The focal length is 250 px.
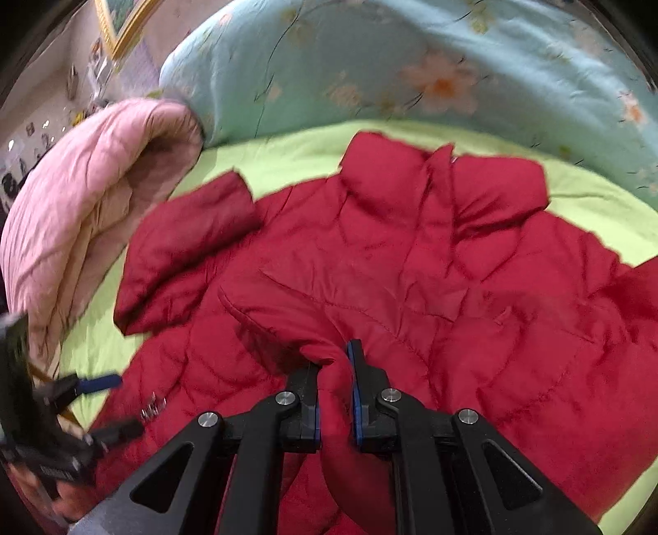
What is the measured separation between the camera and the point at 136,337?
26.3cm

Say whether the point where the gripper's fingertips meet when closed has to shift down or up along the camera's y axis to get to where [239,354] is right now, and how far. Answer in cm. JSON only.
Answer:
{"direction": "down", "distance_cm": 2.2}

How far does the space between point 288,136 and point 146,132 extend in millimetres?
335

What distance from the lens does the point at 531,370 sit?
104mm

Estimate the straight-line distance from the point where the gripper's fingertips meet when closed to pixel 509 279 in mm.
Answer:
157

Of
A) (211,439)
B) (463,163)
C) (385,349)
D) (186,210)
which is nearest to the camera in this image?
(211,439)

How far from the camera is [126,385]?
0.187m

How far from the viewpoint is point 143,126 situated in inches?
14.06

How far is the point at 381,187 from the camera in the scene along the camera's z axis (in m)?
0.257

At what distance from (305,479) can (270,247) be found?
0.707ft

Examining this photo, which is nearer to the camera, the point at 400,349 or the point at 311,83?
the point at 400,349

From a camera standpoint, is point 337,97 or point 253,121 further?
point 253,121

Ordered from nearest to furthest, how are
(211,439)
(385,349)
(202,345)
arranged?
(211,439), (385,349), (202,345)

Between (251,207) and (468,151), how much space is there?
29.5 centimetres

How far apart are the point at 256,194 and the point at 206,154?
1.034 feet

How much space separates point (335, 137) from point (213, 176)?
276 mm

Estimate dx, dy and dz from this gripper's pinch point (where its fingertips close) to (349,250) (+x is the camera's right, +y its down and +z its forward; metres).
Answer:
(0.015, -0.065, 0.110)

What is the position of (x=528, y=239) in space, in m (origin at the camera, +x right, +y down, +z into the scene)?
(0.184, -0.039, 0.184)

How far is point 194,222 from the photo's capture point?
259 mm

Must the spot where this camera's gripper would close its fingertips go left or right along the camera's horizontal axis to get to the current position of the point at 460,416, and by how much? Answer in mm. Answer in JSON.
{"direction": "right", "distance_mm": 38}

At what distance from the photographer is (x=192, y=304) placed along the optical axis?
0.810 feet

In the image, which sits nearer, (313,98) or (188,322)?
(188,322)

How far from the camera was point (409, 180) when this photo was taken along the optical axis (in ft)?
0.828

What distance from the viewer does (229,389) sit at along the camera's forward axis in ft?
0.561

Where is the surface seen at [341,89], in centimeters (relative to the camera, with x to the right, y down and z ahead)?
(1.3, -29.9, 31.3)

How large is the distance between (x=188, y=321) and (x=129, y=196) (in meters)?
0.451

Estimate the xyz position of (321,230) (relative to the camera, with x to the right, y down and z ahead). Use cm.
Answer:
(-1.2, -5.3, 26.2)
